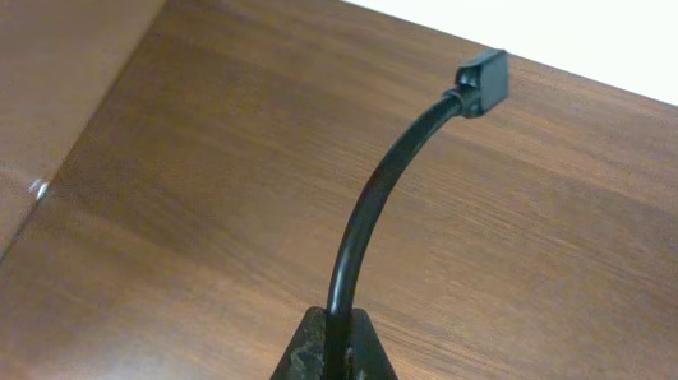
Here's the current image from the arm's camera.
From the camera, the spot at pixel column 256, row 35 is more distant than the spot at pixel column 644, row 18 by 17 centimeters.
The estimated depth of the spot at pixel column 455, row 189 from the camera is 52 centimeters.
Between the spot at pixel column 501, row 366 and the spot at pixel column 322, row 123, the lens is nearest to the spot at pixel column 501, row 366.
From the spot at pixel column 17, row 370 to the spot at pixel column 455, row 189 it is 57 centimeters.
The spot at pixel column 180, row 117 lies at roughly 57 centimeters from the camera.
